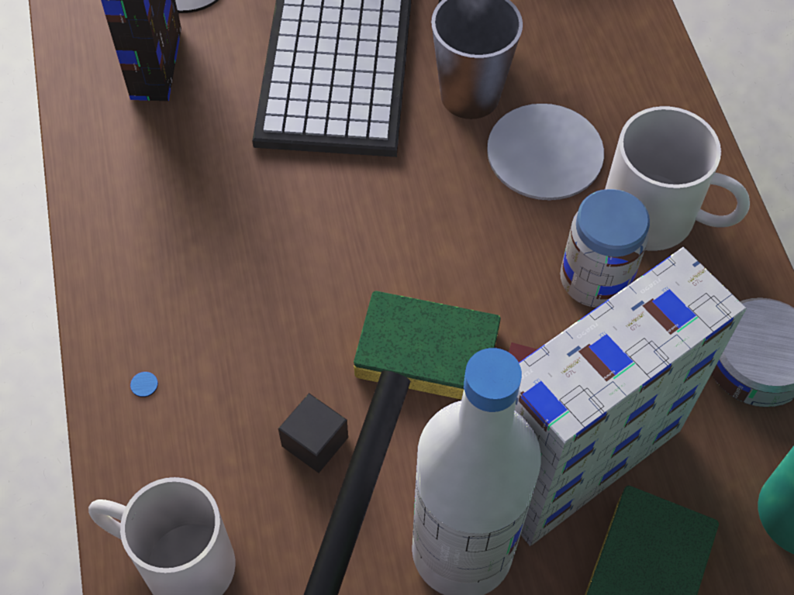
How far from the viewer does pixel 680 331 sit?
0.758m

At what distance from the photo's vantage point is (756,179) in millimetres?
2163

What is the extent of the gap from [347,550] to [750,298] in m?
0.402

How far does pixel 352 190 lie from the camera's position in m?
1.054

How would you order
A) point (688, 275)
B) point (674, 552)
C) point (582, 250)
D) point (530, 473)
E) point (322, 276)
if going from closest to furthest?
1. point (530, 473)
2. point (688, 275)
3. point (674, 552)
4. point (582, 250)
5. point (322, 276)

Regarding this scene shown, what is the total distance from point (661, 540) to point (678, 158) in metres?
0.343

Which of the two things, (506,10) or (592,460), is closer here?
(592,460)

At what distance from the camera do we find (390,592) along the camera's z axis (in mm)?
877

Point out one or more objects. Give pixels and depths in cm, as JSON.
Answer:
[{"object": "jar", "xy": [604, 246], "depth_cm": 91.5}, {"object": "bottle", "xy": [474, 481], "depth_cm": 69.7}]

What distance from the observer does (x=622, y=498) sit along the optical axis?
881mm

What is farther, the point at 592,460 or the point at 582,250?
the point at 582,250

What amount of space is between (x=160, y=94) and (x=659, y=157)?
45.5 cm

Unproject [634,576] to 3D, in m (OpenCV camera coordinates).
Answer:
(0.170, 0.200, 0.852)

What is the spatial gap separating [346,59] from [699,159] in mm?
337

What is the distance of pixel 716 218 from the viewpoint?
1007mm

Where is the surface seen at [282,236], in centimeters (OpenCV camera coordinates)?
(-9.9, -5.3, 102.9)

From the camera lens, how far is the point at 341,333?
98.3cm

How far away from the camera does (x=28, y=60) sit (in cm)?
228.8
